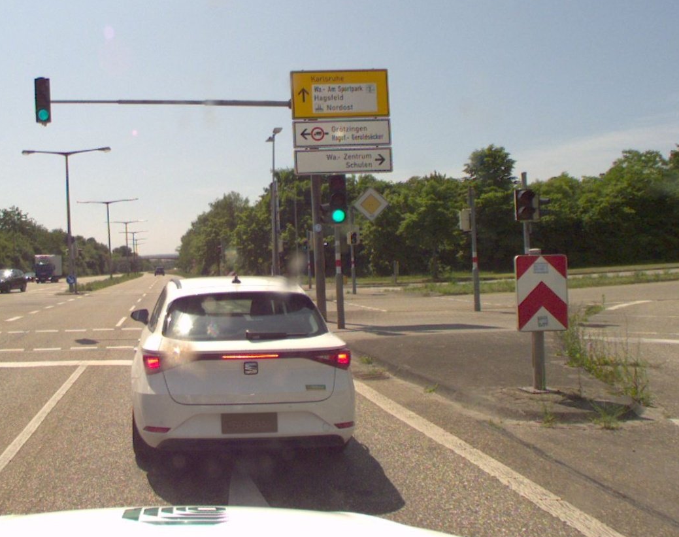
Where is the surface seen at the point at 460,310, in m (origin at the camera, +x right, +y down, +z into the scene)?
(3.19, 1.20, 20.32)

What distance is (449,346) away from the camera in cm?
1087

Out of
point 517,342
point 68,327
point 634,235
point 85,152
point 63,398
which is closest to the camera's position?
point 63,398

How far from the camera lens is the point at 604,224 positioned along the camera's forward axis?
6260cm

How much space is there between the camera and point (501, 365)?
8970 mm

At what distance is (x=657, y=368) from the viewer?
31.8ft

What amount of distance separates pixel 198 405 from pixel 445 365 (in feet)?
17.3

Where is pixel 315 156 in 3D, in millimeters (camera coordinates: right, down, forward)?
(-808, -2870, 16881)

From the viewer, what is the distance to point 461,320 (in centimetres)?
1681

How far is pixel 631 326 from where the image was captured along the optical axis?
15.8 meters

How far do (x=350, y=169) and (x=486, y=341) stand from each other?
700 centimetres

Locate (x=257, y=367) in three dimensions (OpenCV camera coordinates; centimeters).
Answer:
(-60, 68, 438)

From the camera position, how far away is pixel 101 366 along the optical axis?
925 centimetres

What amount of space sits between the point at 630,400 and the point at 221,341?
4.40m

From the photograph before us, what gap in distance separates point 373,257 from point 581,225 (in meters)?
17.8

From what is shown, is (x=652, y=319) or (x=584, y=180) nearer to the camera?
(x=652, y=319)

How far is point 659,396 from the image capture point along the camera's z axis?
7.78 m

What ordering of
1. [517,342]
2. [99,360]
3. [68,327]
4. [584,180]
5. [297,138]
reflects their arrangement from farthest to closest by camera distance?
1. [584,180]
2. [297,138]
3. [68,327]
4. [517,342]
5. [99,360]

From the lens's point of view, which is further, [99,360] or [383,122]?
[383,122]

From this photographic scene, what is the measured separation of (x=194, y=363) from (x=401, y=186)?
2566 inches

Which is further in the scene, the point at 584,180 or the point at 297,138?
the point at 584,180

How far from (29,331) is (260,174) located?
7.19 m

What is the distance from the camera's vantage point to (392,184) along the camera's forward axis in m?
69.1
